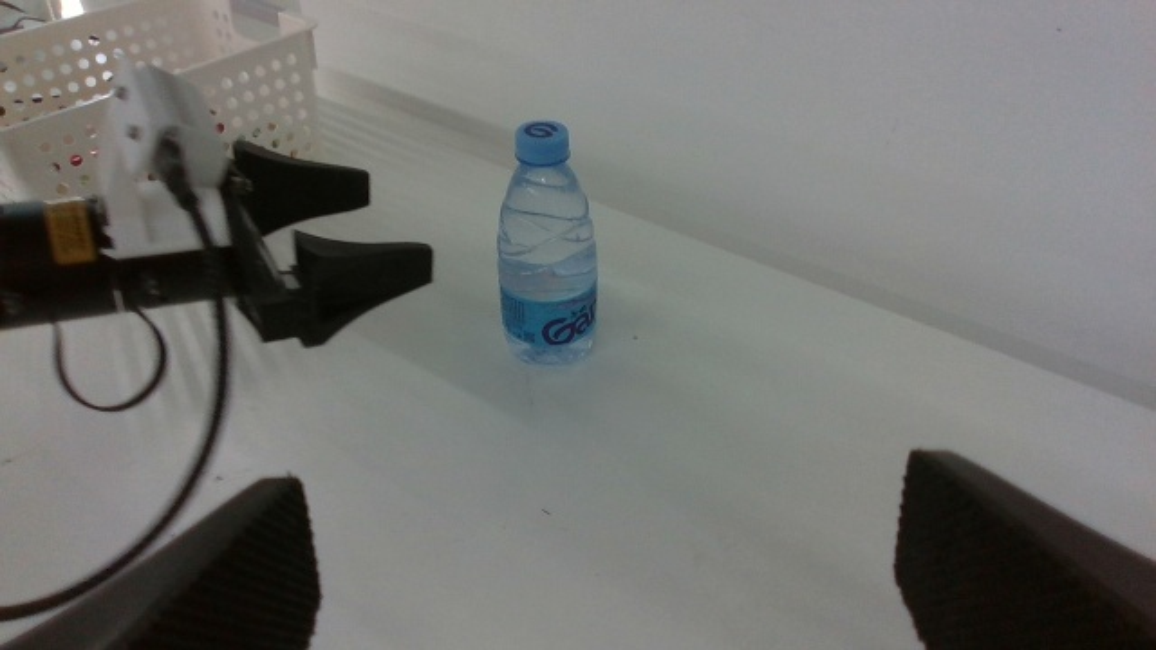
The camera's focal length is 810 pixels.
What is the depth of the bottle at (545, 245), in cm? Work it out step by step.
Physical size ≈ 16.4 cm
Edges: (539, 121), (552, 363)
Apparent size = √((552 − 539)² + (363 − 121)²) = 242 px
Distance from the camera = focal length × physical size ÷ apparent size = 810 × 16.4 ÷ 242 = 54.9 cm
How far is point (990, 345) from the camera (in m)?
0.639
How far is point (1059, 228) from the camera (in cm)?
56.5
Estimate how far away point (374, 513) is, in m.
0.465
